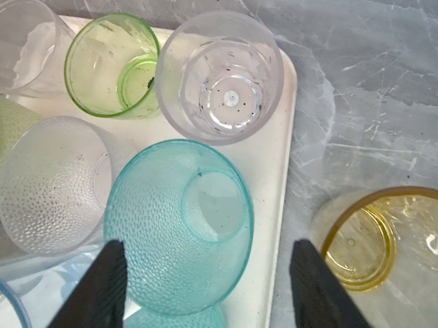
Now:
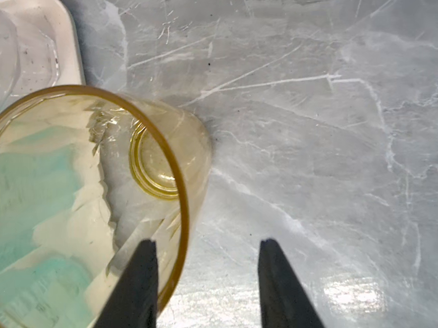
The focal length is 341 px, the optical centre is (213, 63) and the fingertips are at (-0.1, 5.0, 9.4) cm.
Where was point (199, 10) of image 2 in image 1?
[411, 124]
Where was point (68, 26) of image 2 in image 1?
[293, 88]
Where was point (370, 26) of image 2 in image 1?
out of view
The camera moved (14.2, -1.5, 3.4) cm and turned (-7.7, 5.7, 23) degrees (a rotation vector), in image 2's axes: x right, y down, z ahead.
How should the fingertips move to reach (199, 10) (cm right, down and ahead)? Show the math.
In image 1: (411, 124)
Lens distortion: small
With the camera's turn undone = (411, 124) rotated by (7.7, -5.7, -23) degrees = (367, 6)
Shift in x = 367 - 199 = 168 px
Pixels from centre = 367 - 213 = 154 px
Depth = (focal length * move right - pixels from centre * move ahead) / shift = (341 * 14.2 - 154 * 3.4) / 168 = (4842.2 - 523.6) / 168 = 4318.6 / 168 = 25.7 cm
Right of the camera ~ -1.1 cm
Down from the camera ~ -3.7 cm
From the fingertips = (right, down, depth) - fingertips = (-1.1, -3.7, 25.7) - (-0.1, 5.0, 9.4) = (-1.0, -8.7, 16.3) cm
Between the fingers? no
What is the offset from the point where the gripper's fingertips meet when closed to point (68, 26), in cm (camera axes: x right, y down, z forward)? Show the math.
In image 1: (293, 88)
Lens distortion: small
With the camera's turn undone = (293, 88) rotated by (7.7, -5.7, -23) degrees = (253, 17)
Shift in x = 253 - 68 = 185 px
Pixels from centre = 253 - 213 = 40 px
Depth = (focal length * move right - pixels from centre * move ahead) / shift = (341 * 14.2 - 40 * 3.4) / 185 = (4842.2 - 136) / 185 = 4706.2 / 185 = 25.4 cm
Right of the camera ~ -10.8 cm
Down from the camera ~ -2.5 cm
From the fingertips = (right, down, depth) - fingertips = (-10.8, -2.5, 25.4) - (-0.1, 5.0, 9.4) = (-10.7, -7.5, 16.0) cm
Between the fingers? no
